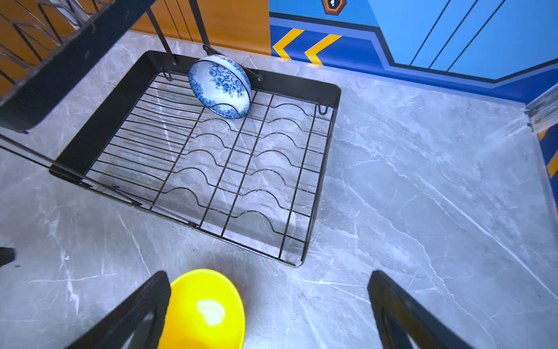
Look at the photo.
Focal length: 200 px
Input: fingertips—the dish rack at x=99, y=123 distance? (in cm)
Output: 42.6 centimetres
